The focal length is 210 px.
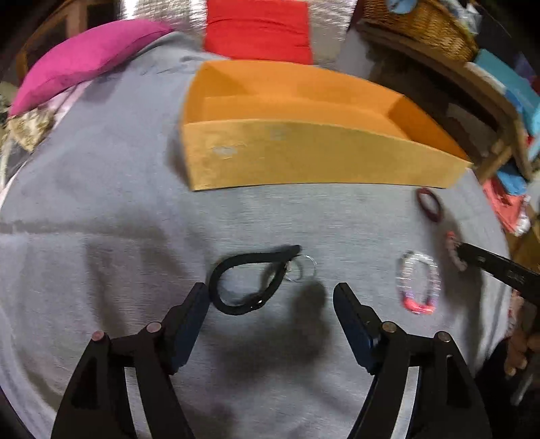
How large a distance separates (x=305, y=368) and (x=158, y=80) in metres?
0.493

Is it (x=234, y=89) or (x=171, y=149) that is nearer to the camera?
(x=171, y=149)

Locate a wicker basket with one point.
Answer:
(422, 26)

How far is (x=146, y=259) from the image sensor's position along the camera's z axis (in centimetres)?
12.4

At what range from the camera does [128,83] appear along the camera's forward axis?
0.895 feet

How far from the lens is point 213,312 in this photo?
11.4 cm

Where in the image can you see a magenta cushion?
[84,57]

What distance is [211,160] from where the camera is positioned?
132 millimetres

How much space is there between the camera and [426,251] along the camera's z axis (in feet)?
0.514

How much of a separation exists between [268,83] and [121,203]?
254mm

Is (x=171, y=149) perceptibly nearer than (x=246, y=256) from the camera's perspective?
No

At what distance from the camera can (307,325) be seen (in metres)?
0.116

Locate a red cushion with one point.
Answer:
(256,30)

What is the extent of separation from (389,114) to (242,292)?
42.2 centimetres

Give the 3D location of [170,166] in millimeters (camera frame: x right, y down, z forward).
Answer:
(-92, -60, 171)

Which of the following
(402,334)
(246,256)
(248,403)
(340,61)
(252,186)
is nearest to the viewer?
(402,334)

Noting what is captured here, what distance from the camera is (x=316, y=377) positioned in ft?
0.326

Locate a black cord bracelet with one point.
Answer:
[249, 280]

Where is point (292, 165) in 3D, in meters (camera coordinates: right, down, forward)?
(0.018, -0.050, 0.151)

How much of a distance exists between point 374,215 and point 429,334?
0.117 metres

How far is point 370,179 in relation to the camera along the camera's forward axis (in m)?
0.181
